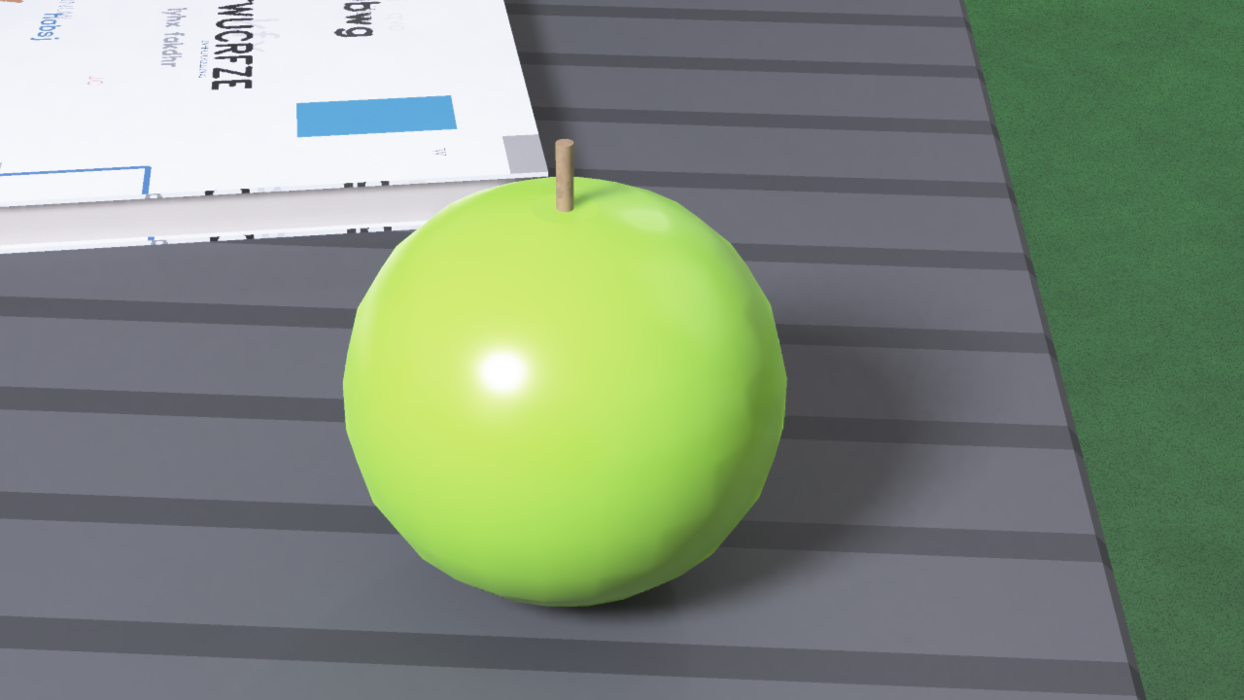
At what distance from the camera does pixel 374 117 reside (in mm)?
420

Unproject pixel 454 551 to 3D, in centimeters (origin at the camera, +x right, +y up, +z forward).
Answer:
(-2.3, -2.8, 27.7)

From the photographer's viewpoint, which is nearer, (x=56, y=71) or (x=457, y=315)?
(x=457, y=315)

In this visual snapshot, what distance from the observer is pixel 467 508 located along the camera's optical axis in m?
0.27

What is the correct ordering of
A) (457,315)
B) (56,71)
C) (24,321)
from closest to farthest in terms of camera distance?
(457,315), (24,321), (56,71)

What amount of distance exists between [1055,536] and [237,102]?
204mm

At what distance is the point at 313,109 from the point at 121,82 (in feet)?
0.15

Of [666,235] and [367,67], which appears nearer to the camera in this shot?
[666,235]

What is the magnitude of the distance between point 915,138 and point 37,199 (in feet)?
0.61

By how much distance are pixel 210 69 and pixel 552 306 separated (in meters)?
0.20

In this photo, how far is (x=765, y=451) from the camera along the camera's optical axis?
0.28 m

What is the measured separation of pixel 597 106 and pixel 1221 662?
40.41 inches

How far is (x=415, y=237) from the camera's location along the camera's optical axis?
0.935 feet

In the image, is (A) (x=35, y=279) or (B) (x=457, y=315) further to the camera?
(A) (x=35, y=279)

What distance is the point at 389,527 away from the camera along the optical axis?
0.32 m

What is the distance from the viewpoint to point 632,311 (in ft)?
0.87

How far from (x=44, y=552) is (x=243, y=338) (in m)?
0.07

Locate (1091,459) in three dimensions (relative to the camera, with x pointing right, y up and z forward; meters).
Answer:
(0.369, -0.086, 1.560)

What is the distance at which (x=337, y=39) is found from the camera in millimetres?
456

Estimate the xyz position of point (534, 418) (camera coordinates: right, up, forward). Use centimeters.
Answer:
(-1.2, -0.9, 26.3)

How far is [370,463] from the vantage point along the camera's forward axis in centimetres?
28.0

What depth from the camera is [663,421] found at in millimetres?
266

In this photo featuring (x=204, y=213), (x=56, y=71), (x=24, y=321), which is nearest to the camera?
(x=24, y=321)
